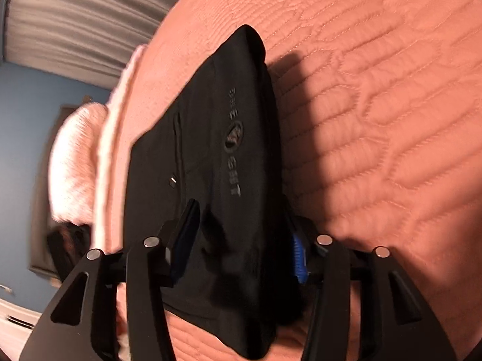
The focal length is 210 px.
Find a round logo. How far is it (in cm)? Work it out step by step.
Position in the image: (235, 132)
Edge pixels: (229, 152), (238, 121)
Size in pixels = √((238 - 229)² + (152 - 121)²) = 32 px
Real size ≈ 2.0 cm
Depth = focal length · real size / size in pixels = 210 · 2.0 / 32 = 13.1 cm
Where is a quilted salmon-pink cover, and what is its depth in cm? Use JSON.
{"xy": [381, 33], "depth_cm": 10.5}
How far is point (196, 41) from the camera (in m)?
0.393
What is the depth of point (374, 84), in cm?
10.6
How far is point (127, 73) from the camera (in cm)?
112.4
